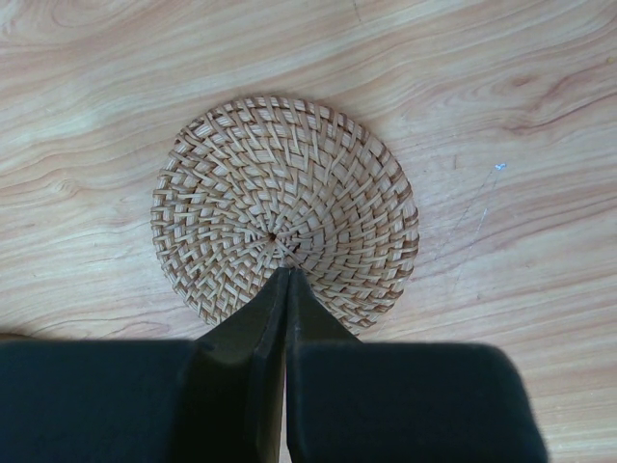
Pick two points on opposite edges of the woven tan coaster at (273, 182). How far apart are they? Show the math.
Actual size ≈ 10.2 cm
Opposite edges: (155, 203), (416, 222)
Size in pixels = √((416 − 155)² + (222 − 203)²) = 262 px
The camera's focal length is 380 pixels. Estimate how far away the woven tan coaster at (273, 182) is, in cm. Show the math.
Distance = focal length × actual size / size in pixels = 380 × 10.2 / 262 = 14.8 cm
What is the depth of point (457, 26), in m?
0.120
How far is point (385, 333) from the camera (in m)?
0.161
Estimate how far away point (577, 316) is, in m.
0.147
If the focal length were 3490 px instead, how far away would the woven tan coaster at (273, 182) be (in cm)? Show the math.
Distance = focal length × actual size / size in pixels = 3490 × 10.2 / 262 = 135.9 cm
